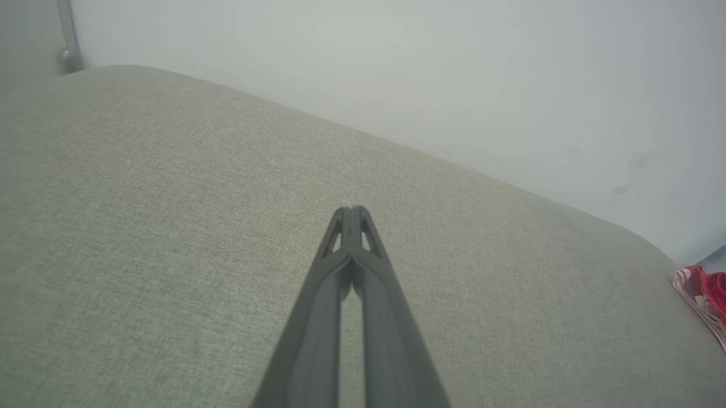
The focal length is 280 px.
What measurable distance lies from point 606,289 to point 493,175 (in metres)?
0.445

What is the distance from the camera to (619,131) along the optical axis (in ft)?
2.124

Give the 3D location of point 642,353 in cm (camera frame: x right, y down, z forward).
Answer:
(28.6, 16.7, 26.7)

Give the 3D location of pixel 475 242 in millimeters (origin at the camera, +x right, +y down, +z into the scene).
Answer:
(124, 56, 311)

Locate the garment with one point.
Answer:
(703,295)

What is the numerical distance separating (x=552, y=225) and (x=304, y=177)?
1.215ft

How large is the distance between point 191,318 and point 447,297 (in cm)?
19.4

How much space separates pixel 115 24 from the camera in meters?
0.582

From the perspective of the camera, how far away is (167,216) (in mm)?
211

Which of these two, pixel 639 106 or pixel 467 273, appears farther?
pixel 639 106

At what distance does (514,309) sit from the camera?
0.254 m

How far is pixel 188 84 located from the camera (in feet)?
1.359

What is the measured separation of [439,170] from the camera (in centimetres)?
43.9

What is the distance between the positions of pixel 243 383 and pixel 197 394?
0.077 ft

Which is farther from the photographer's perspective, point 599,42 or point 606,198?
point 606,198

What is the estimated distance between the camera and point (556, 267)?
0.326 meters

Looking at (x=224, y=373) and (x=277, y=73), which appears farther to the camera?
(x=277, y=73)

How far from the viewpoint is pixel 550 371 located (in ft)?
0.722
